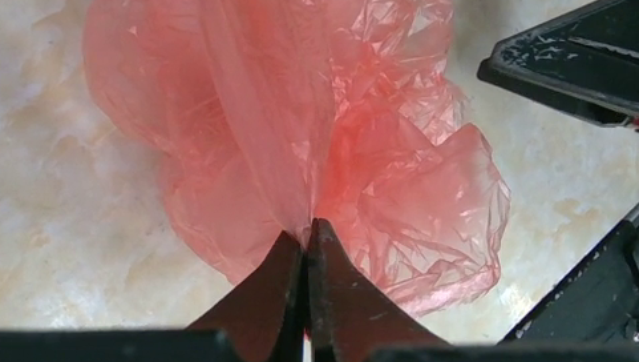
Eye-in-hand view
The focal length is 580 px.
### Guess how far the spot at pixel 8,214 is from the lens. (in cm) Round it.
26 centimetres

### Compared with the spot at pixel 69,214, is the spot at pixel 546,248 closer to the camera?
no

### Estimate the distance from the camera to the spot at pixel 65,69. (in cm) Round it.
27 centimetres

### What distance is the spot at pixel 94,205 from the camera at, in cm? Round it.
27 centimetres

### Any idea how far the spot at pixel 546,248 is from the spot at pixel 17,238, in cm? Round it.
35 centimetres

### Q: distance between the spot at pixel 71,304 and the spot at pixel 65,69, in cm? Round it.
11 centimetres

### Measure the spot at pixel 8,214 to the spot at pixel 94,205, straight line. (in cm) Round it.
4 centimetres

